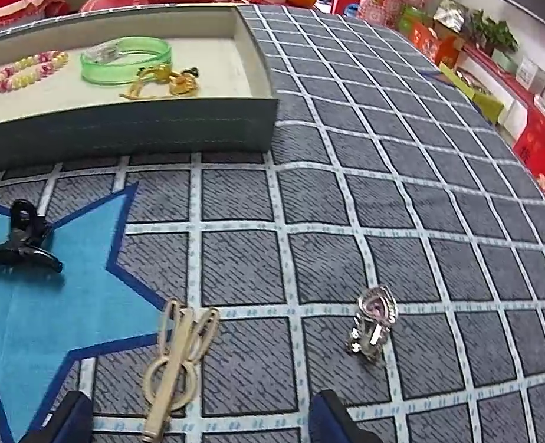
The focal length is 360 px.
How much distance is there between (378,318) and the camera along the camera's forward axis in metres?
0.140

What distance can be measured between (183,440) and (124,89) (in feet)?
0.750

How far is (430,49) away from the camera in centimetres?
188.2

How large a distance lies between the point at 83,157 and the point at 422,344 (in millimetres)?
195

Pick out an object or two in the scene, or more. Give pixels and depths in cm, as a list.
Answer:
- silver pendant (371,324): 13.7 cm
- blue star (55,309): 12.2 cm
- cream hair clip (176,368): 11.3 cm
- grey grid mat (268,256): 15.5 cm
- grey-green tray (67,132): 16.6 cm

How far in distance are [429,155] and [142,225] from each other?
19.7 cm

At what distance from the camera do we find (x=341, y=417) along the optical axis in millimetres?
89

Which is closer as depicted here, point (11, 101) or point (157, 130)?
point (157, 130)

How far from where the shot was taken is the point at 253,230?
0.163 metres

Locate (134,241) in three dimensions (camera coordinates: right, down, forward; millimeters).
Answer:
(-60, 8, 150)

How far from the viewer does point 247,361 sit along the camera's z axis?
0.399ft

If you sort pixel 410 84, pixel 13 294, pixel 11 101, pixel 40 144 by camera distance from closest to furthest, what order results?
1. pixel 13 294
2. pixel 40 144
3. pixel 11 101
4. pixel 410 84

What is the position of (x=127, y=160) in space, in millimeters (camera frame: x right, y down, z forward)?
(-76, -36, 186)

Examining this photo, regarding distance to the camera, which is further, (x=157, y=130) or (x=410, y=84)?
(x=410, y=84)

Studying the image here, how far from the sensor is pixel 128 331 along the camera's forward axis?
0.122 meters

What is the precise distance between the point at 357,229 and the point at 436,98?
0.746 ft

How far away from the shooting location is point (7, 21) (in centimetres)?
118.2

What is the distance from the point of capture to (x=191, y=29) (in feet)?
1.049
